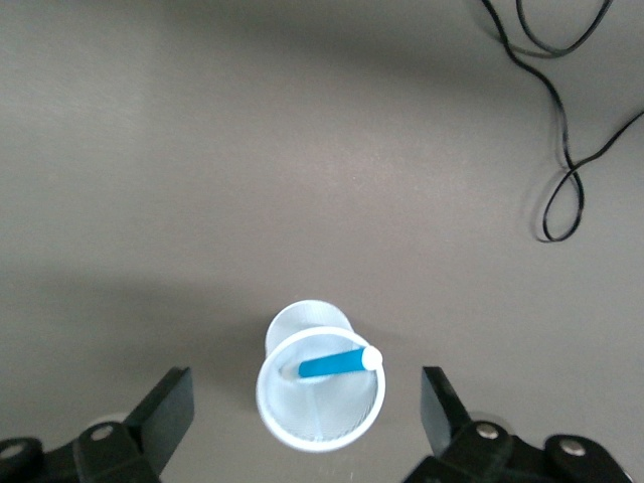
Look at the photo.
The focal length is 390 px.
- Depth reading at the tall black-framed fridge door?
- The camera can't see the tall black-framed fridge door from here.
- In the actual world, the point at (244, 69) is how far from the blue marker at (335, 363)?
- 10.1 inches.
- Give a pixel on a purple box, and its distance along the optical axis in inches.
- The camera can't see the purple box from here.
